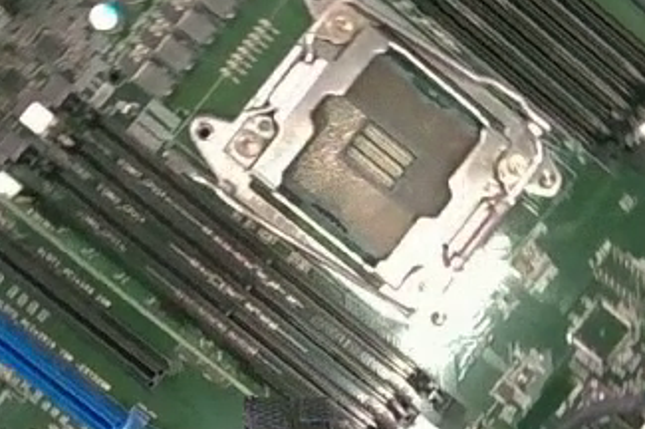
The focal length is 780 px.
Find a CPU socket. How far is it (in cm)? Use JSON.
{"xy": [374, 151], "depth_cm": 24.6}
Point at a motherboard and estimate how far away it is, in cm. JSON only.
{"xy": [229, 104], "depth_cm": 24.5}
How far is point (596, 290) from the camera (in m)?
0.251
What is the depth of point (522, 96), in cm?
24.8
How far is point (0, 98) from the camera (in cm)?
24.1
